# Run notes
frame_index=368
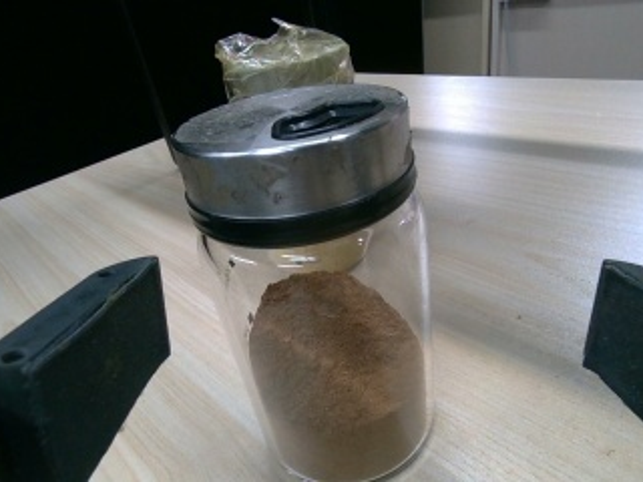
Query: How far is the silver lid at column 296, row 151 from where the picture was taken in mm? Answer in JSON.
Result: {"result_mm": 80}
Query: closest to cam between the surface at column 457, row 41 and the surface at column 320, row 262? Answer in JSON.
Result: {"result": "surface at column 320, row 262"}
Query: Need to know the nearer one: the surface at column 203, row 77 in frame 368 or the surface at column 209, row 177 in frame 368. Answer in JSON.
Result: {"result": "surface at column 209, row 177 in frame 368"}
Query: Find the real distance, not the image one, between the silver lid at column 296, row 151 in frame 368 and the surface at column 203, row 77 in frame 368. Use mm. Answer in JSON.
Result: {"result_mm": 1054}
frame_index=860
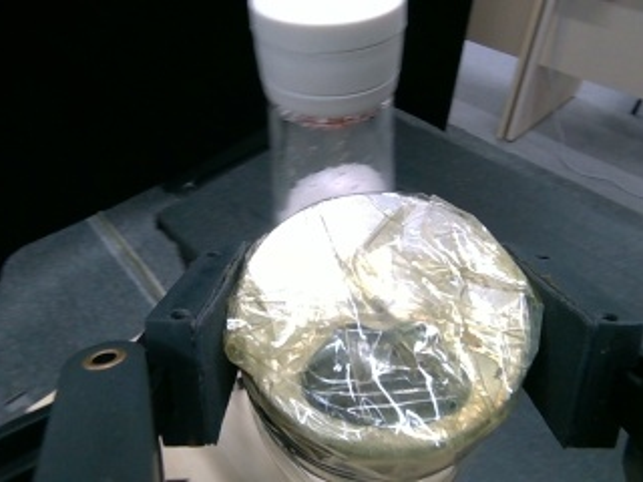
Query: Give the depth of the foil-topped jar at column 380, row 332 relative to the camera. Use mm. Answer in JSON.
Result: {"result_mm": 73}
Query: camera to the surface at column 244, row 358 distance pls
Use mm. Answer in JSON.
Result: {"result_mm": 76}
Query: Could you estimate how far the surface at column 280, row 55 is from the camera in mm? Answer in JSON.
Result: {"result_mm": 155}
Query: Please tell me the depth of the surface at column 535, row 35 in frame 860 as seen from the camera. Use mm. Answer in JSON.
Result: {"result_mm": 1459}
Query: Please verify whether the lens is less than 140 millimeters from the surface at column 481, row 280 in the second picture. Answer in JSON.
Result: {"result": true}
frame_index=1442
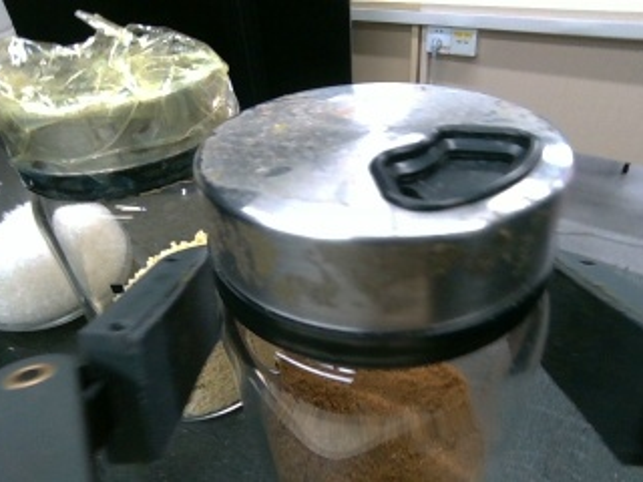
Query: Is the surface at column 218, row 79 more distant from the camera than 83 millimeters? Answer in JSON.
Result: {"result": true}
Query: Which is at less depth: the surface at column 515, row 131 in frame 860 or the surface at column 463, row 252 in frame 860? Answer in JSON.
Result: {"result": "surface at column 463, row 252 in frame 860"}
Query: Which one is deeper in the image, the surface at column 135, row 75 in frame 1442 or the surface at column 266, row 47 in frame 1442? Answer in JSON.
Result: {"result": "surface at column 266, row 47 in frame 1442"}
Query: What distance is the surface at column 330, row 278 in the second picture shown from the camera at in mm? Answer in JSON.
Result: {"result_mm": 80}
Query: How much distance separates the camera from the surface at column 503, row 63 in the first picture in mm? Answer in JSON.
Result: {"result_mm": 1618}
